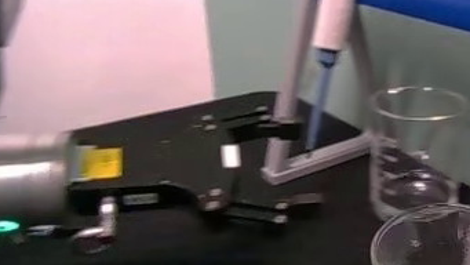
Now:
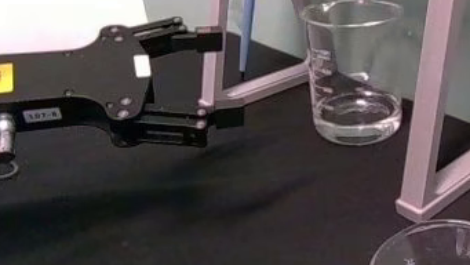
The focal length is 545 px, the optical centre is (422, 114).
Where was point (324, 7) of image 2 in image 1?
[391, 93]
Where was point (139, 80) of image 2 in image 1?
[227, 170]
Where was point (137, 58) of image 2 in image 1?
[225, 148]
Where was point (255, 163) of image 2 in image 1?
[315, 240]
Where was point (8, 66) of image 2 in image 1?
[118, 151]
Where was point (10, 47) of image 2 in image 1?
[91, 92]
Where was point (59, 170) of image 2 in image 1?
[134, 230]
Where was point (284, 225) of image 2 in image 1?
out of view
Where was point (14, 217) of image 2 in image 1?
out of view
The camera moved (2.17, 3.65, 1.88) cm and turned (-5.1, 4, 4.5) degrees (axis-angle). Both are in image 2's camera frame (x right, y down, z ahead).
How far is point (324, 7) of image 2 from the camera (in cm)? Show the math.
Match in image 1: (391, 93)
Lens distortion: small
Corrected for the turn = (391, 93) rotated by (5.1, -4, -4.5) degrees = (349, 48)
Shift in y = 48 - 7 = 41 px
Pixels from centre = 48 - 114 = -66 px
Depth = (focal length * move down - pixels from centre * move ahead) / shift = (545 * 3.65 - (-66) * 1.88) / 41 = (1989.25 - (-124.08)) / 41 = 2113.33 / 41 = 51.5 cm
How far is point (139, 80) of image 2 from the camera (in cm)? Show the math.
Match in image 1: (227, 170)
Lens distortion: small
Corrected for the turn = (227, 170) rotated by (5.1, -4, -4.5) degrees = (188, 139)
Shift in y = 139 - 80 = 59 px
Pixels from centre = 139 - 114 = 25 px
Depth = (focal length * move down - pixels from centre * move ahead) / shift = (545 * 3.65 - 25 * 1.88) / 59 = (1989.25 - 47) / 59 = 1942.25 / 59 = 32.9 cm
